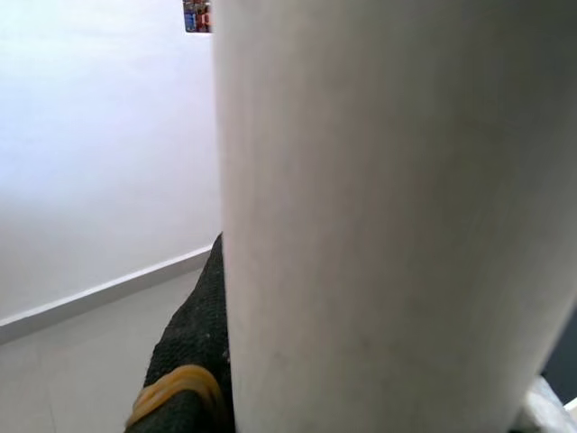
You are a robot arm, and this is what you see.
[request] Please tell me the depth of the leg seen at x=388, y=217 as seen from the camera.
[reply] 5.9 centimeters
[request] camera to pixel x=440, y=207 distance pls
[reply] 5.7 centimeters
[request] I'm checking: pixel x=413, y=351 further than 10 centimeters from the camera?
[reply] no
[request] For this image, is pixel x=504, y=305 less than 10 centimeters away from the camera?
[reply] yes
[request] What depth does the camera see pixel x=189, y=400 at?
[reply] 6.1 centimeters
